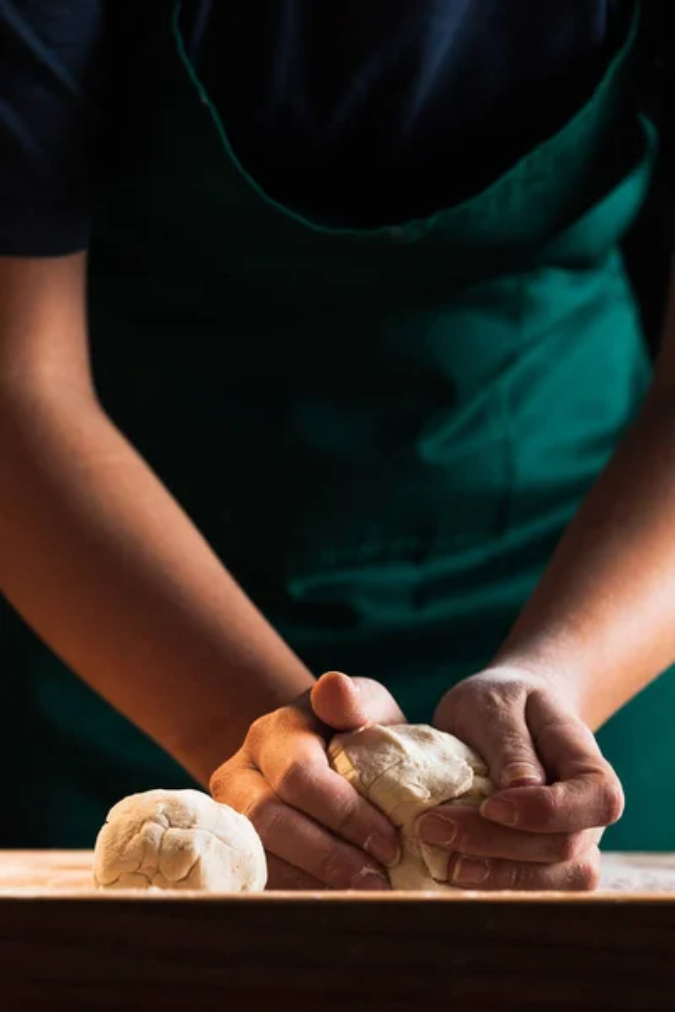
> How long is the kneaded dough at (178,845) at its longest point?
7.3 cm
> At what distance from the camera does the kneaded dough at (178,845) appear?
94.9 cm
